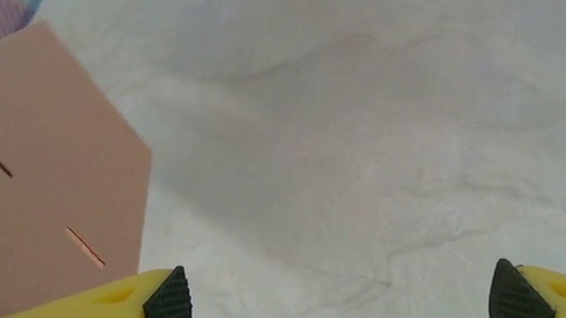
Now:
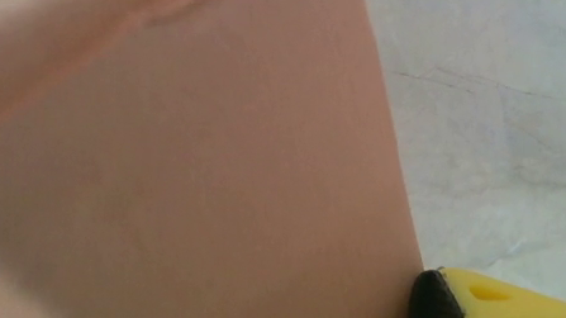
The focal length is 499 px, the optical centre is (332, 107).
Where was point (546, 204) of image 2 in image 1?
[482, 202]
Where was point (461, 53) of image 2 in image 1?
[433, 97]
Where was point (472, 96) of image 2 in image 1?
[438, 127]
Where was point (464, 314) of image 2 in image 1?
on the gripper
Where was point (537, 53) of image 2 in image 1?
[485, 94]
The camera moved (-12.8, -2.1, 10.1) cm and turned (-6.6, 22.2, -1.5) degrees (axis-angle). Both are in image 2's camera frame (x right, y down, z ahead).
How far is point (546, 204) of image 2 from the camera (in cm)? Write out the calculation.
In image 1: (482, 202)
Lens distortion: small
Corrected for the turn = (482, 202) rotated by (6.6, -22.2, 1.5) degrees = (282, 142)
Parallax in x = 282 - 546 = -264 px
Pixels from centre = 282 - 332 = -50 px
Depth = (focal length * move right - pixels from centre * move ahead) / parallax = (499 * (-12.8) - (-50) * 10.1) / (-264) = (-6387.2 - (-505)) / (-264) = -5882.2 / (-264) = 22.3 cm
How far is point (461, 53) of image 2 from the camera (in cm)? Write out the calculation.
In image 1: (433, 97)
Lens distortion: small
Corrected for the turn = (433, 97) rotated by (6.6, -22.2, 1.5) degrees = (238, 39)
Parallax in x = 238 - 461 = -223 px
Pixels from centre = 238 - 332 = -94 px
Depth = (focal length * move right - pixels from centre * move ahead) / parallax = (499 * (-12.8) - (-94) * 10.1) / (-223) = (-6387.2 - (-949.4)) / (-223) = -5437.8 / (-223) = 24.4 cm
